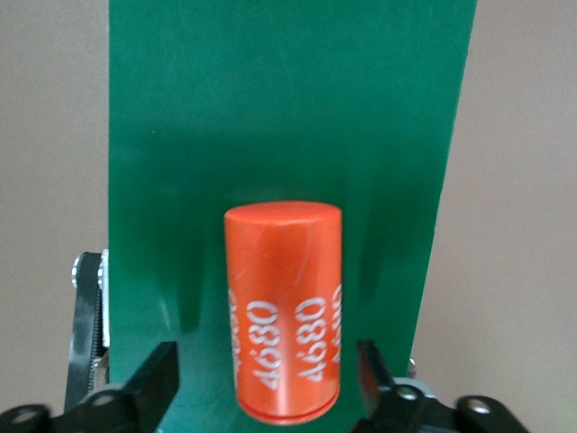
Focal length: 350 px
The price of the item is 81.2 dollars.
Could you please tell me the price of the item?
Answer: The price of the item is 81.2 dollars.
Find the depth of the orange cylinder at column 284, row 316. Give it in cm. Format: JSON
Answer: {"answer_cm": 12.0}
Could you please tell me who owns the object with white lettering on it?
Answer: Sorry, I can't tell.
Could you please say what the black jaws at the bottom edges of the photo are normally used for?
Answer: They are normally used for gripping and holding objects.
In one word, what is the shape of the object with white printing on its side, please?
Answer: Cylinder
